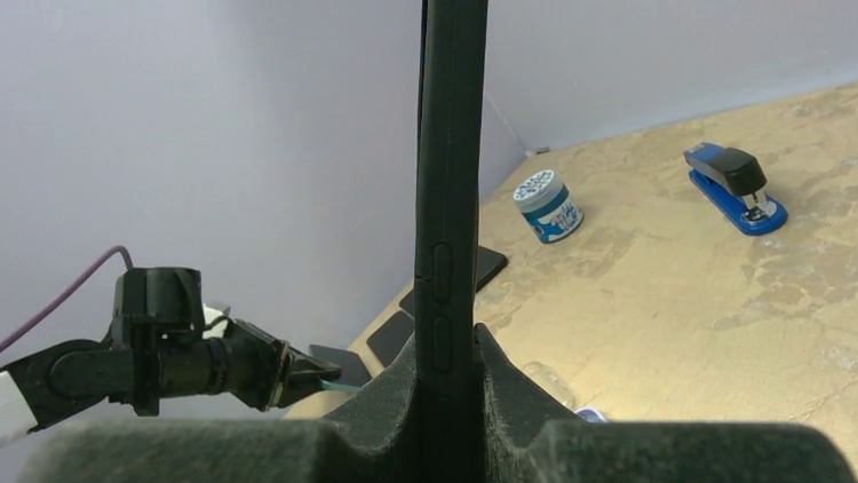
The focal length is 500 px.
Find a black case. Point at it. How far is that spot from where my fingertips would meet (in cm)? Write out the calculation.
Where the fingertips would meet: pixel (452, 333), depth ~ 15.0 cm
Black case: pixel (453, 172), depth ~ 9.5 cm
Forward = object depth - fingertip depth = 9.5 - 15.0 = -5.5 cm
Right of the fingertips ~ 0.1 cm
Down from the fingertips ~ -3.6 cm
Distance = sqrt(forward**2 + right**2 + down**2) = sqrt((-5.5)**2 + 0.1**2 + (-3.6)**2) = 6.6 cm
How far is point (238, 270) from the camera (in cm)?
71.9
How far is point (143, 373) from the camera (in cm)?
43.6
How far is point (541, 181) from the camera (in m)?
0.606
